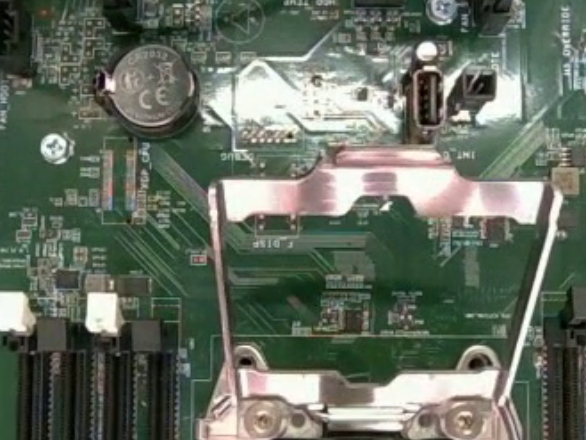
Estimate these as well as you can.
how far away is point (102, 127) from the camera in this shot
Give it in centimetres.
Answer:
18
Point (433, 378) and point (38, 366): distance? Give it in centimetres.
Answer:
9
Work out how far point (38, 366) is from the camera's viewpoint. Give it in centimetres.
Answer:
16
